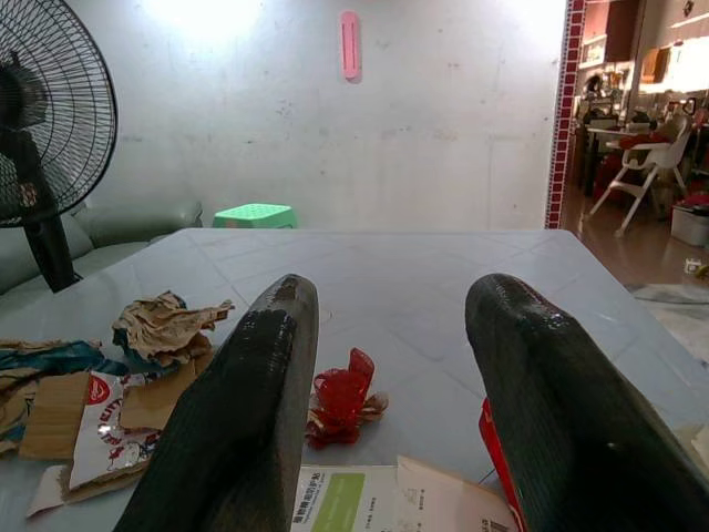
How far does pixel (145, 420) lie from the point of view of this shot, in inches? 12.6
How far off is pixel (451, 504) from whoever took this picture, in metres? 0.233
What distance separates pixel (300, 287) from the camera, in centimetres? 9.1
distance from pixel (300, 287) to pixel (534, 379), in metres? 0.047
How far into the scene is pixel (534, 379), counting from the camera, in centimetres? 6.7
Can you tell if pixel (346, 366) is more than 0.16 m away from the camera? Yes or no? Yes
